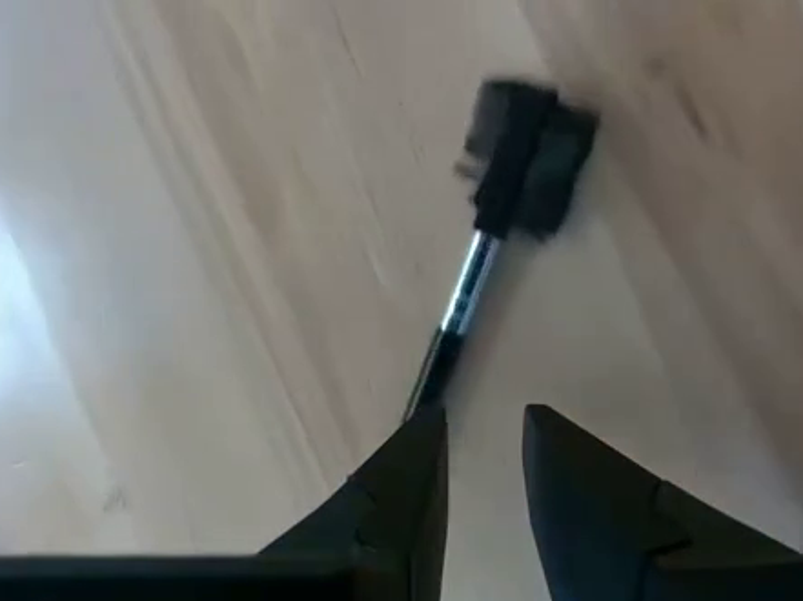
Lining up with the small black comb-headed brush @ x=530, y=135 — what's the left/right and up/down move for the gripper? 0.7 cm right, 5.2 cm up
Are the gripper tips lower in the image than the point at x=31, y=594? no
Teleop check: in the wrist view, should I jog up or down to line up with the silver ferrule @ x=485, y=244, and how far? 3.2 cm up
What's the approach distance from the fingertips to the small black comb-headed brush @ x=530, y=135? ~1.9 cm
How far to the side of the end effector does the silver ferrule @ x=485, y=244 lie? 0.1 cm left
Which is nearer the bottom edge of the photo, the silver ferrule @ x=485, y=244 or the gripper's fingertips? the gripper's fingertips
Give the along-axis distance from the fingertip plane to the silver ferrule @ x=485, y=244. ~1.9 cm
